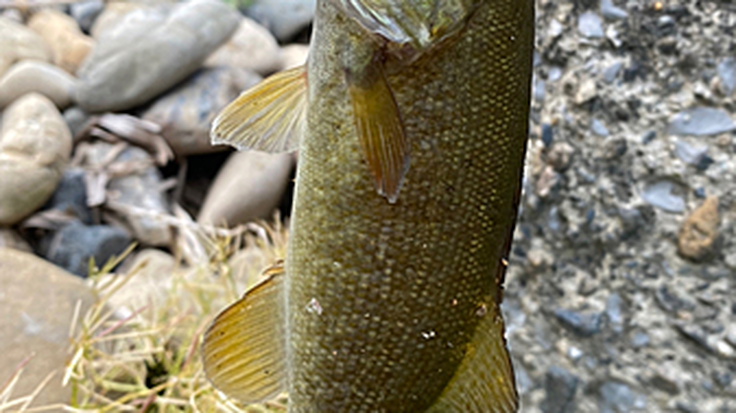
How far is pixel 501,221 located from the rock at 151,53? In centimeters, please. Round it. 37 centimeters
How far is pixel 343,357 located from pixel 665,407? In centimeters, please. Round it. 15 centimeters
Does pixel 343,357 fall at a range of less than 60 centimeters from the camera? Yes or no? yes
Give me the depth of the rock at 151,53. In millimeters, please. 593 millimeters
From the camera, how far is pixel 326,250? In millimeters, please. 257 millimeters
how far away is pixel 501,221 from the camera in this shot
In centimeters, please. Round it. 25 centimeters
